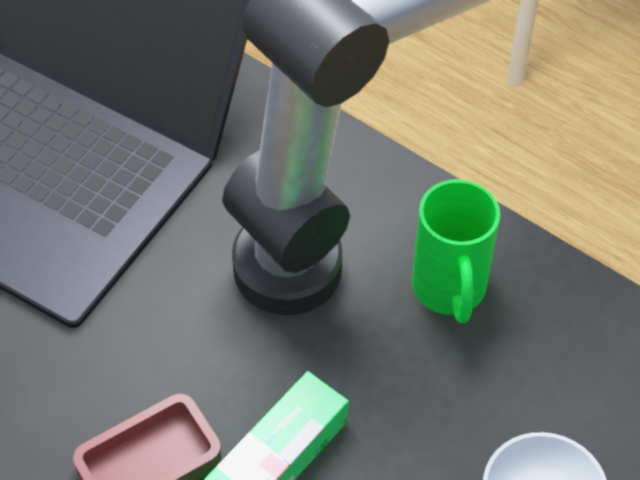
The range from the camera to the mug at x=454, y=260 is one hundred twenty centimetres.
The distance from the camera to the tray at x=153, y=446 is one hundred twenty centimetres.
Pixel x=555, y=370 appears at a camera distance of one hundred twenty-four centimetres.
